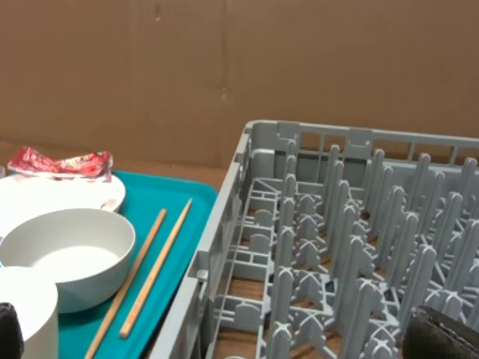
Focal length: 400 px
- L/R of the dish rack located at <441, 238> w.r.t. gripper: Right
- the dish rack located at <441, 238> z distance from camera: 0.408 metres
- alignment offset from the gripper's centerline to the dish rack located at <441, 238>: 0.234 metres right, 0.153 metres down
